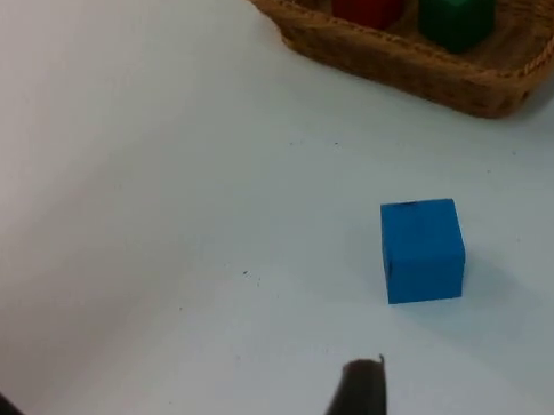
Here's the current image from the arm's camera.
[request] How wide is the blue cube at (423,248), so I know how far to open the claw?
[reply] 5.1 cm
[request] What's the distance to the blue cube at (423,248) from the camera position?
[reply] 43.9 cm
